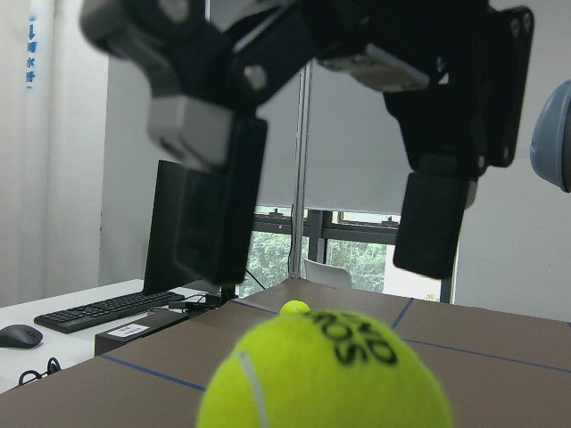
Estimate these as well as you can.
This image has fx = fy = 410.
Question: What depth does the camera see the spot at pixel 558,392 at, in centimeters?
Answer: 65.5

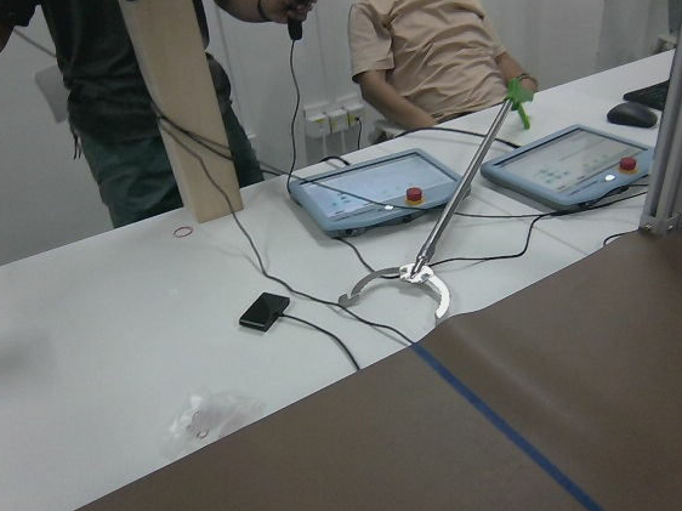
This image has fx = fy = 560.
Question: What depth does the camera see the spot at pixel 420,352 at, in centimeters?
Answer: 57.4

